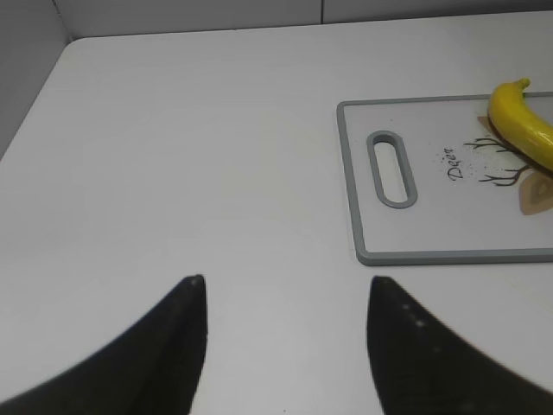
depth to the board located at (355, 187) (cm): 44
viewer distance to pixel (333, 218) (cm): 42
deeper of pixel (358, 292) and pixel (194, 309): pixel (358, 292)
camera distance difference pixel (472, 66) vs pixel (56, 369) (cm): 23
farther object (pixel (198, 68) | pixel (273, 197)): pixel (198, 68)
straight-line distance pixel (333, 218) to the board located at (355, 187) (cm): 4
